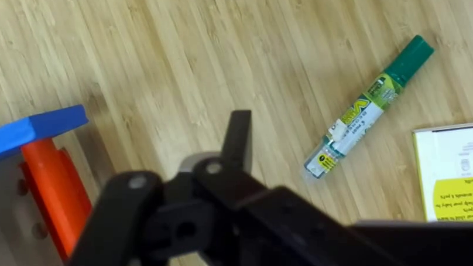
(1) From this photo, how wide is the green marker pen? Roughly is fine.
Solution: 20 mm
(2) What's the end-to-end length of the green marker pen?
A. 38 mm
B. 127 mm
C. 70 mm
Solution: B. 127 mm
